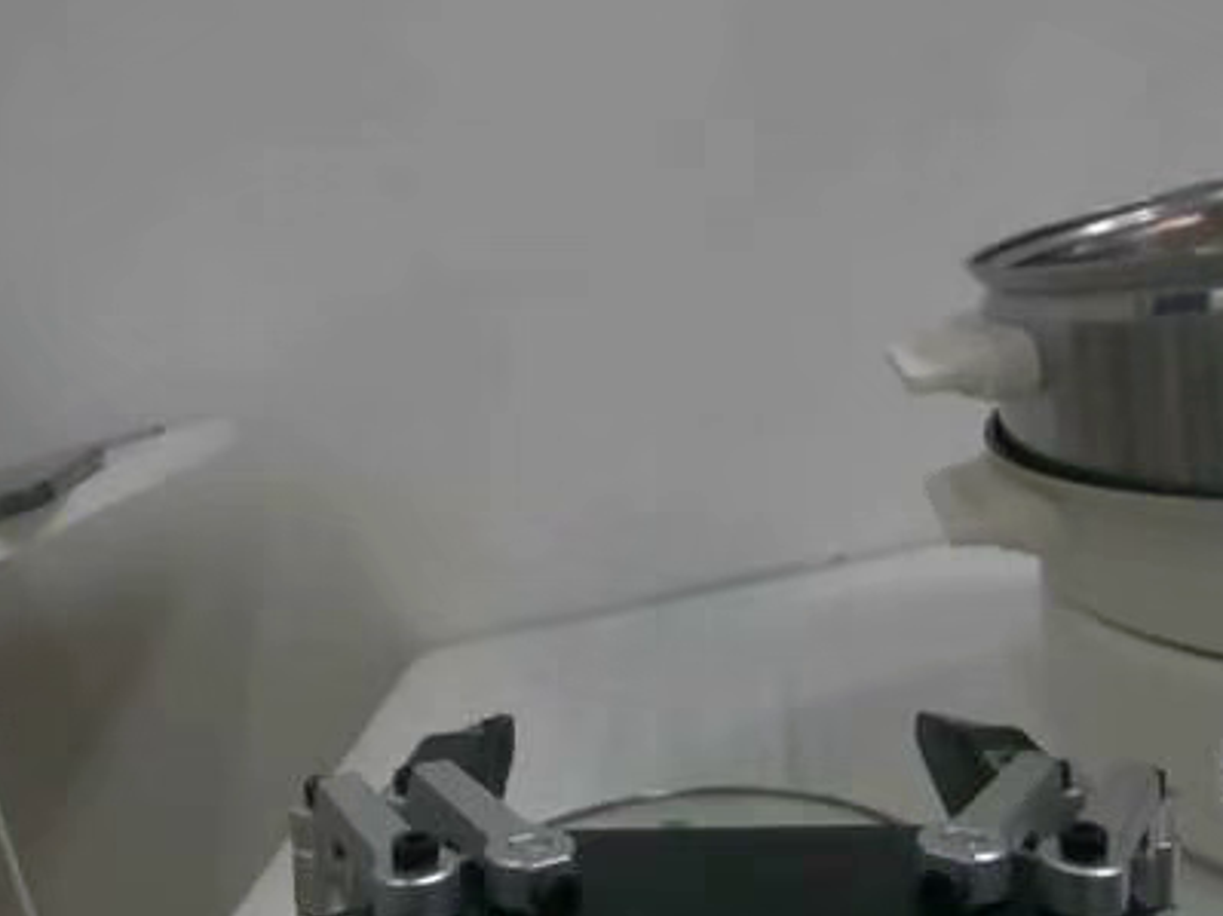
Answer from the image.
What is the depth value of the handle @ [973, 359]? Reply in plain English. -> About 0.358m from the camera.
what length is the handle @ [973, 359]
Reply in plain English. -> around 0.056m
